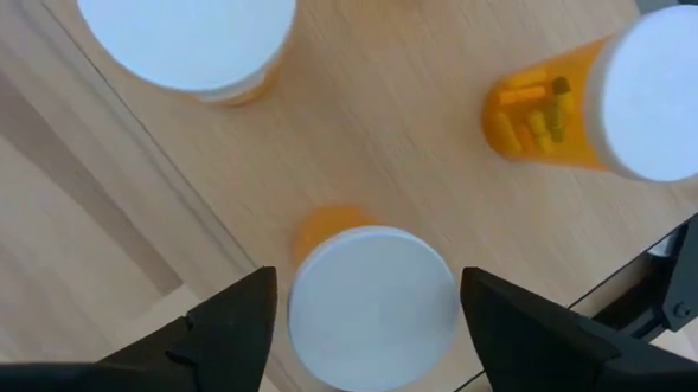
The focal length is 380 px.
Horizontal and vertical move so the jaws point at the seventh bottle seen at (372, 309), in meters? -> 0.002 m left, then 0.002 m down
